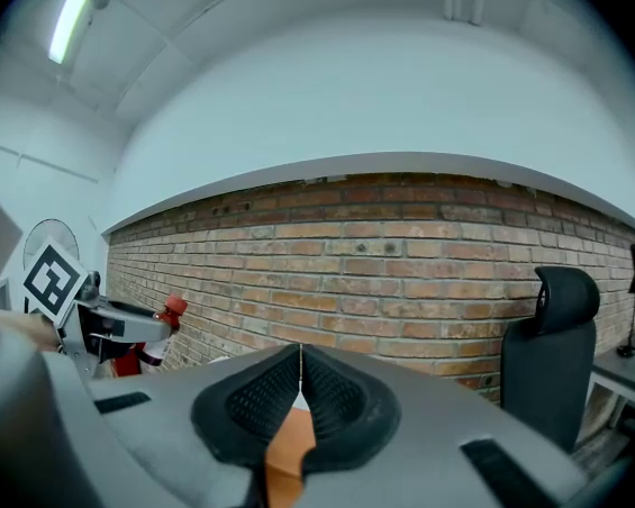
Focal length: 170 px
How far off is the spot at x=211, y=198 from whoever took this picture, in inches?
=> Estimated at 27.3 inches.
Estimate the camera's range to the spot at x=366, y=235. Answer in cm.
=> I'd estimate 49.5 centimeters.
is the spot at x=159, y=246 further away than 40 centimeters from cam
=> yep
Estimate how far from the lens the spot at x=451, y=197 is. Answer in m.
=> 0.435 meters.
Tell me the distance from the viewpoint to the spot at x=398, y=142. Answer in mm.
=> Close to 354 millimeters.
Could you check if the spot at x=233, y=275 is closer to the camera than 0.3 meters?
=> nope
